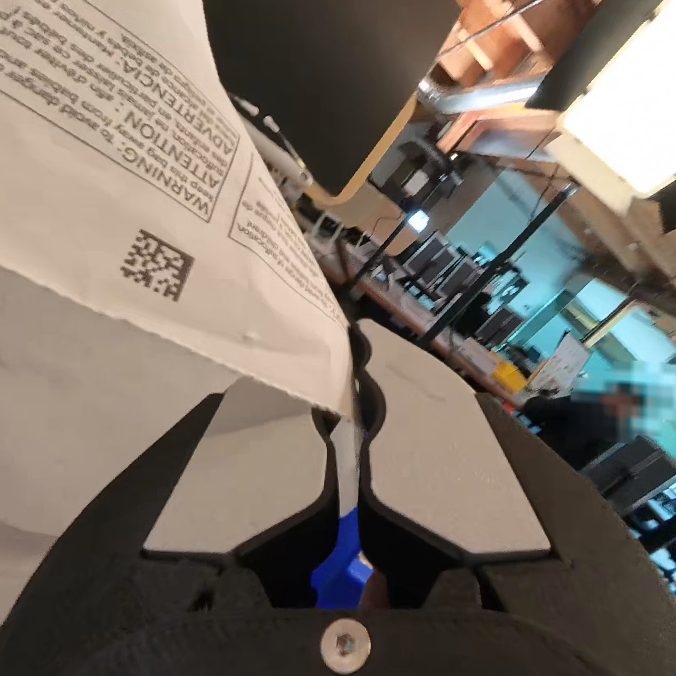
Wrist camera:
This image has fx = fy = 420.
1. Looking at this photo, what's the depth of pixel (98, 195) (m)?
About 0.063 meters.
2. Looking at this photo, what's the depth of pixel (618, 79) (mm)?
About 628 millimeters.
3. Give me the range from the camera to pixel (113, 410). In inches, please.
About 7.3 inches.
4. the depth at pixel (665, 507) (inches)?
About 156.6 inches.
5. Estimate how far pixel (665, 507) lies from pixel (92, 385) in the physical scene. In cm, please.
About 530.1 centimeters.
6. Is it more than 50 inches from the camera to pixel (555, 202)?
No.
